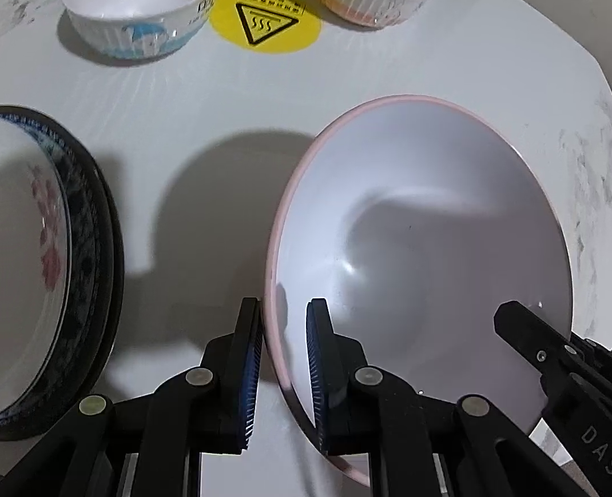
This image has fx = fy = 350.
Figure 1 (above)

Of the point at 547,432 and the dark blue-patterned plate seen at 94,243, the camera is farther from the point at 547,432.
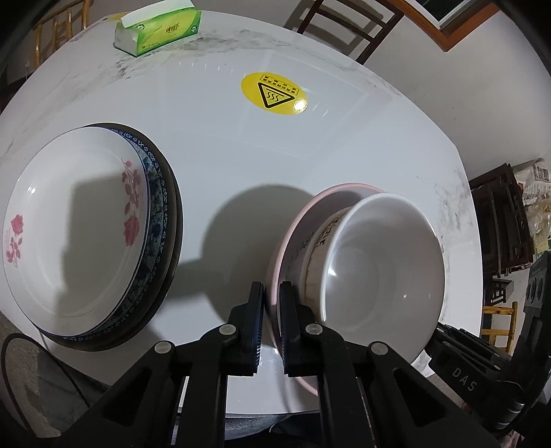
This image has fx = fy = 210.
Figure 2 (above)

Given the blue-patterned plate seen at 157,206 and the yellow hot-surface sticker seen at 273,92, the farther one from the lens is the yellow hot-surface sticker.
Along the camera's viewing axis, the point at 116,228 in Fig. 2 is 13.4cm out.
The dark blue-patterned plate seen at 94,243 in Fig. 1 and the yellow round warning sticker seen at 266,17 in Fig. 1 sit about 22.4cm from each other.
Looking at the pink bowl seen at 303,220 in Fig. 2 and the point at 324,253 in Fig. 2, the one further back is the pink bowl seen at 303,220 in Fig. 2.
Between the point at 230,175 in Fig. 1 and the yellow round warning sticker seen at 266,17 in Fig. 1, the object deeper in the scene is the yellow round warning sticker seen at 266,17 in Fig. 1.
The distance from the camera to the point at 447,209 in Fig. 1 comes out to 17.4cm.
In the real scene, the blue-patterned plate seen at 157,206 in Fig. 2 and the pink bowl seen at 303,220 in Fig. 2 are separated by 10.7cm, point to point.
